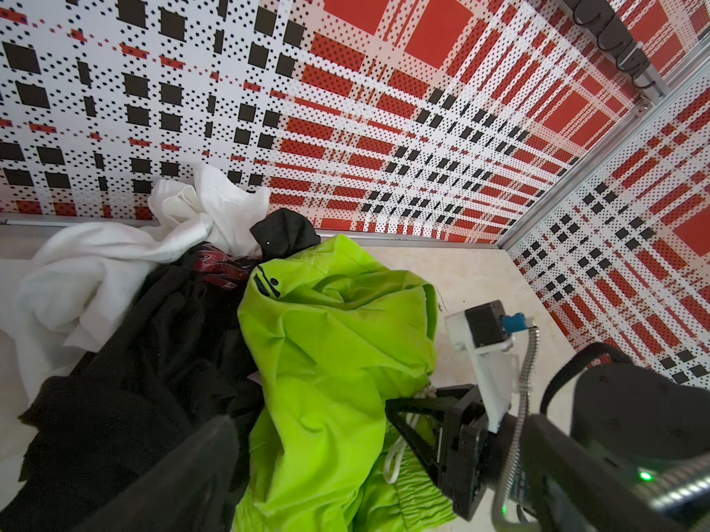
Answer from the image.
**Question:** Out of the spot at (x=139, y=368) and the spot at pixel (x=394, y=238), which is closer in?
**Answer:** the spot at (x=139, y=368)

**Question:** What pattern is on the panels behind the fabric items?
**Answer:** A plaid or checked pattern

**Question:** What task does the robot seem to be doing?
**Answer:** The robot seems to be picking up or sorting pieces of clothing or fabric.

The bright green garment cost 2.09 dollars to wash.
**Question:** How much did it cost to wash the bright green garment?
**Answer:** It cost 2.09 dollars to wash the bright green garment.

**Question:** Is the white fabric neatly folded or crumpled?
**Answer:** Crumpled

